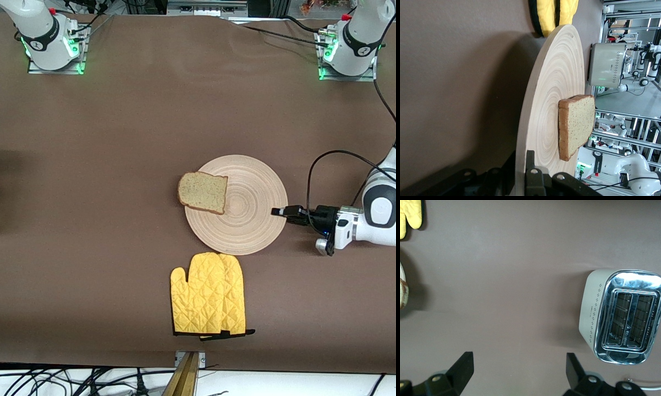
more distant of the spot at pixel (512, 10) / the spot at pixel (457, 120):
spot at pixel (512, 10)
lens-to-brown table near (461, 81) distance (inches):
5
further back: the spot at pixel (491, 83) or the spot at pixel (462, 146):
spot at pixel (491, 83)
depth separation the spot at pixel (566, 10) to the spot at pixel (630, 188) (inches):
23
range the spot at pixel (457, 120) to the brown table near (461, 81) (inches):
1
